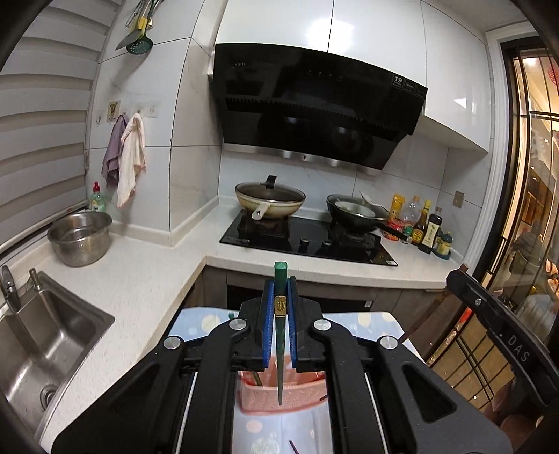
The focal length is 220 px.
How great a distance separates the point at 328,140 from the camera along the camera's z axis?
1001 mm

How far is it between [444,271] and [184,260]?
1151mm

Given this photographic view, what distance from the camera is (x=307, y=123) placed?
3.080ft

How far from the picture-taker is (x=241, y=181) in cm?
121.4

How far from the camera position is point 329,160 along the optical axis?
3.573 feet

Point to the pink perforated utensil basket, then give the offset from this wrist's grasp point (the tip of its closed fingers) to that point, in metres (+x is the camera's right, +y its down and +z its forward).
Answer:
[262,398], offset (-0.029, 0.243, 0.133)

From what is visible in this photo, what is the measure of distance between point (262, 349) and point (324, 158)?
1122mm

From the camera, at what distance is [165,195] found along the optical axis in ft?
2.14

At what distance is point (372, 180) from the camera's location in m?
1.18

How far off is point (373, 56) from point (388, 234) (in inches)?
36.54

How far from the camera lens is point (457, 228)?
0.97m

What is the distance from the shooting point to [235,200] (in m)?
1.25

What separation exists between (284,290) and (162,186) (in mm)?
685

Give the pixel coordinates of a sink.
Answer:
[38,342]

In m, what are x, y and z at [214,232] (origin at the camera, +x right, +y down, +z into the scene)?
(-0.280, 0.026, 0.887)

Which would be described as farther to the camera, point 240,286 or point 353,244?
point 353,244

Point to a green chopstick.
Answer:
(280, 346)

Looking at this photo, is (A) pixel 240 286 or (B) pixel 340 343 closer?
(B) pixel 340 343

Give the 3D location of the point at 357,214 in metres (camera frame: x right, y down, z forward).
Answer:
(0.324, -0.049, 0.860)

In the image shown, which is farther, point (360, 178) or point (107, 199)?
point (360, 178)
